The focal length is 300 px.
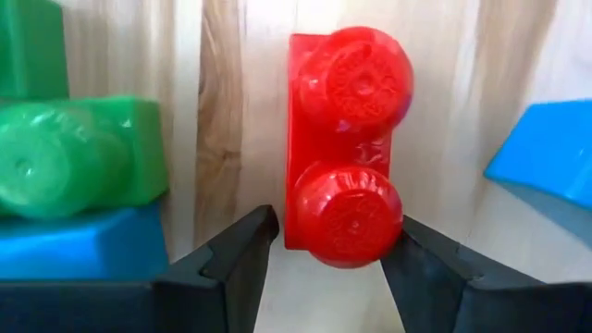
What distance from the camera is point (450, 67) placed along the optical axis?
0.101m

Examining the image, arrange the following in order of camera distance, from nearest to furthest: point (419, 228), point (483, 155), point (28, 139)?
point (28, 139) → point (419, 228) → point (483, 155)

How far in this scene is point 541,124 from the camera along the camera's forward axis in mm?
96

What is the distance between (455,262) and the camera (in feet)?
0.216

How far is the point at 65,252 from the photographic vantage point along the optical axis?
0.207 feet

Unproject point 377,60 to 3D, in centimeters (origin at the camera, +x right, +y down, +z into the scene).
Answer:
(1.8, -2.5, 6.8)

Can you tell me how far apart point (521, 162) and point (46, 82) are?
14.5cm

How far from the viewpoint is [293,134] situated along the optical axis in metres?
0.081

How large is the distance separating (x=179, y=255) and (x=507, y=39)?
0.441 ft

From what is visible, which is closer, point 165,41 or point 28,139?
point 28,139

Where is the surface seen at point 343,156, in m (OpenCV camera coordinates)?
(0.012, -0.003, 0.081)

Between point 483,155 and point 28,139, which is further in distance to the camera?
point 483,155

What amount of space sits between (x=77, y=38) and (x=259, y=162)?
0.068 metres

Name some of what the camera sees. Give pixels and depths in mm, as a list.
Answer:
- red two-stud block (347,153): 81 mm

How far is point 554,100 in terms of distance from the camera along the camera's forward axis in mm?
105

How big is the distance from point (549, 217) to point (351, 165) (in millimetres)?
90

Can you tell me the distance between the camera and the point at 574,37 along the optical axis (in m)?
0.102

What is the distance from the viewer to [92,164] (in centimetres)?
6.5
